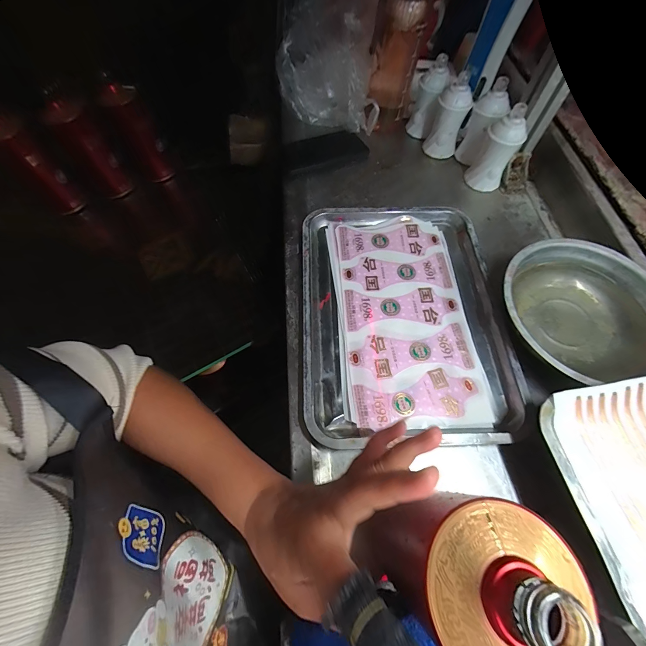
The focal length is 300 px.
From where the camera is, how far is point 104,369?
0.283 m

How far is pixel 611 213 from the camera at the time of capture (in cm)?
45.1

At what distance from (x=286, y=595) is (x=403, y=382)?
233 millimetres

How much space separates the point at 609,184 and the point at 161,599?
29.58 inches

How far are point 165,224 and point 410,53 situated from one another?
0.771 meters

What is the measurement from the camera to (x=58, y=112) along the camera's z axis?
2.072 feet

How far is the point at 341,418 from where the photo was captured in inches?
13.45

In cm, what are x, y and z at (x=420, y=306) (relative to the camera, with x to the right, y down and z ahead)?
(13.3, -2.2, 41.5)

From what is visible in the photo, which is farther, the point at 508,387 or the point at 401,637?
the point at 508,387

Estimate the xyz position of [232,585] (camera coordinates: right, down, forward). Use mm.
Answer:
(-81, 237, 274)

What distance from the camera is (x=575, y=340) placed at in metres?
0.394

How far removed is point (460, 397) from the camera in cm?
35.8

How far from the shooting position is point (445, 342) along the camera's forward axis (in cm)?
39.1

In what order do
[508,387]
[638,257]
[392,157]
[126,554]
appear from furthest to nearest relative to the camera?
[392,157], [638,257], [508,387], [126,554]

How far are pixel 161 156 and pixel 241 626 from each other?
2.863ft

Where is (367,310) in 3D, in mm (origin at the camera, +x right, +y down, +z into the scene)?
(60, -17, 412)

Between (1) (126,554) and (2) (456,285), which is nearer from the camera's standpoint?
(1) (126,554)

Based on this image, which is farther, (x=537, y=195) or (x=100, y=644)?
(x=537, y=195)

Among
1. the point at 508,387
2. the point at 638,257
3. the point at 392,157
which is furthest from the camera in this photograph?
the point at 392,157

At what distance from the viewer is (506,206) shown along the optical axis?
514 millimetres

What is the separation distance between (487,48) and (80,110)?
0.805 m

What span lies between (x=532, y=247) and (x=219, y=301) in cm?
53.3

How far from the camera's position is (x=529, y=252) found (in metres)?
0.397
